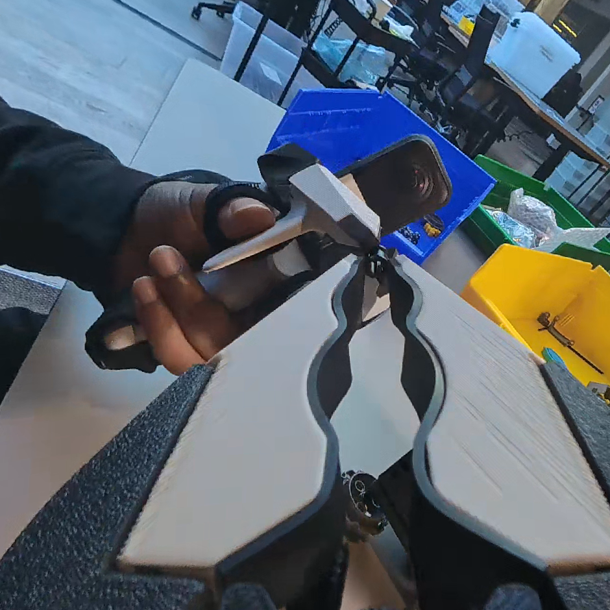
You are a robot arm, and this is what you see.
1. Does point <385, 366> fall at a range of less than 8 inches from the camera?
No
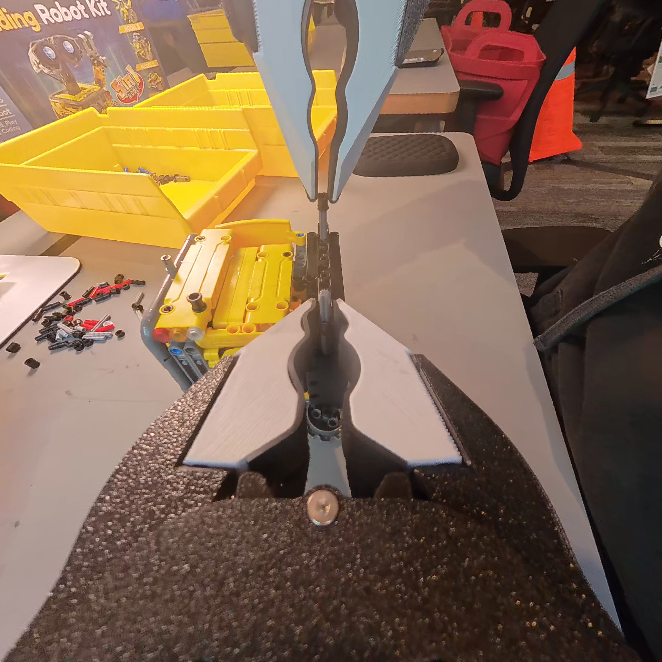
2. Does point <22, 7> fall at a range of less than 10 inches from the camera?
No
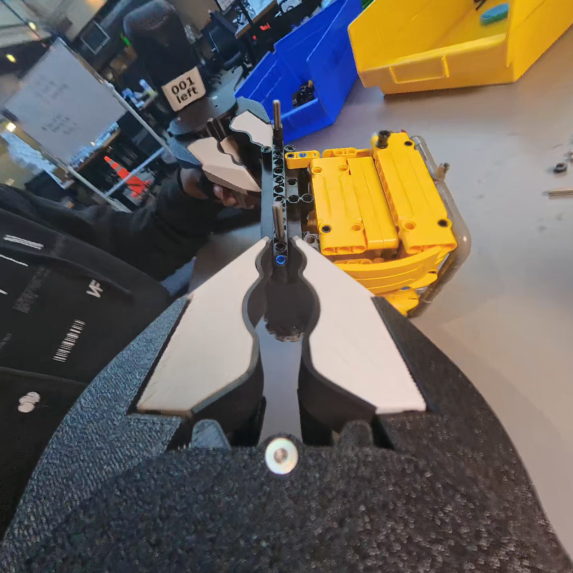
3. Does point <563, 157> fall at a range of less than 15 inches from the camera?
Yes
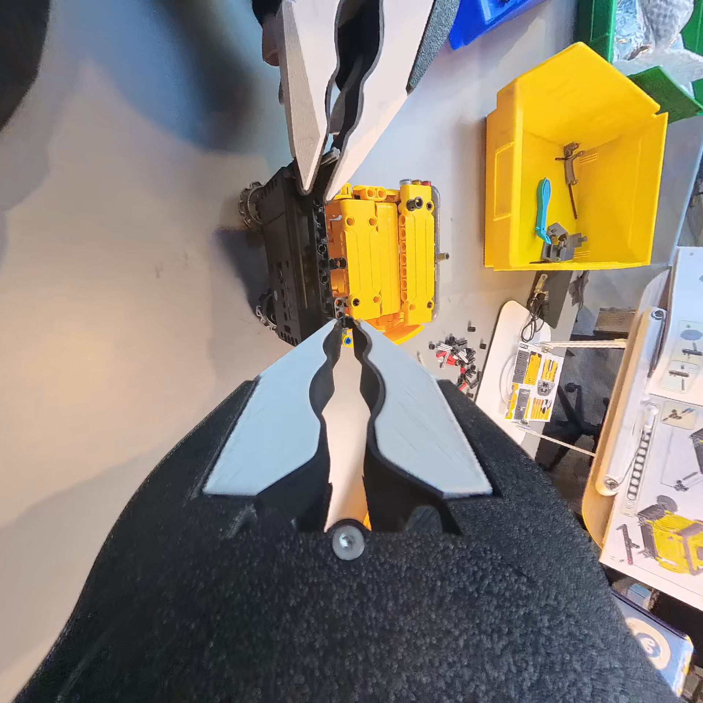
4. Does point <110, 494> fall at a range of less than 20 inches from the camera?
Yes
